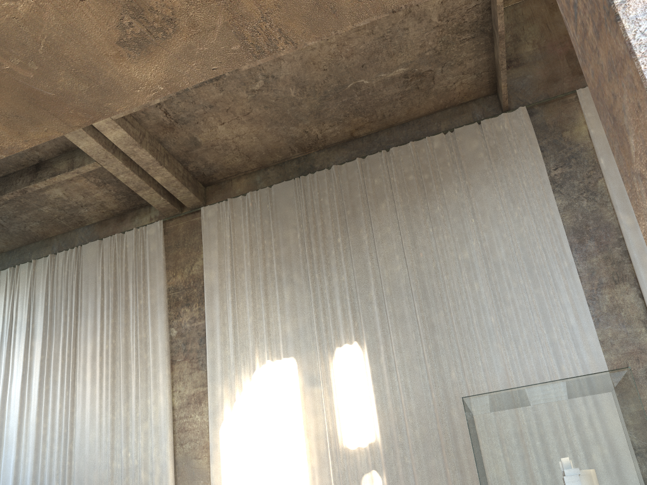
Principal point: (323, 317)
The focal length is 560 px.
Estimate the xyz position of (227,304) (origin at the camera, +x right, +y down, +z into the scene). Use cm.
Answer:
(-215, -29, 1245)

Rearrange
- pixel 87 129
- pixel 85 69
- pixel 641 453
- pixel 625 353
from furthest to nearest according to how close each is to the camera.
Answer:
pixel 641 453, pixel 87 129, pixel 625 353, pixel 85 69

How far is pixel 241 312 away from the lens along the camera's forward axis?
1227 centimetres

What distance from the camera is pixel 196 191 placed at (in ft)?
44.1

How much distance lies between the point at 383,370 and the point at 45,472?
8.18 meters

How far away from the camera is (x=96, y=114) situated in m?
3.80

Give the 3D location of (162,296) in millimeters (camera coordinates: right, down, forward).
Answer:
(-3821, -499, 13142)

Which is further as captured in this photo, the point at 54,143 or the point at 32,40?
the point at 54,143

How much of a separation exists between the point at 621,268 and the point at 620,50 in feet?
29.4

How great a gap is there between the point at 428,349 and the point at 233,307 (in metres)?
4.46

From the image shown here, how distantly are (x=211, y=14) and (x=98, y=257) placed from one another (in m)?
12.1

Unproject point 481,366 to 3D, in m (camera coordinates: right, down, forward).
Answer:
(2.92, 0.91, 10.25)

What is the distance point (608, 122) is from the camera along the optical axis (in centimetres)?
255

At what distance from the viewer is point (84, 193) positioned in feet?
44.6

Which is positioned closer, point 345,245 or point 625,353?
point 625,353

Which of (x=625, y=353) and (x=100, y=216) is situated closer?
(x=625, y=353)

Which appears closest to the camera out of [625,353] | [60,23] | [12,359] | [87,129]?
[60,23]

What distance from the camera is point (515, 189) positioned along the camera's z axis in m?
11.0

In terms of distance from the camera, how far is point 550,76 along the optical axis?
11705 millimetres

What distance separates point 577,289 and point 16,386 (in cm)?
1301

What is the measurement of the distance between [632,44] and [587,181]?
31.8 feet

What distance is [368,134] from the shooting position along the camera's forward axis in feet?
42.0

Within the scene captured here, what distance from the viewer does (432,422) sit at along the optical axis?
10212 mm
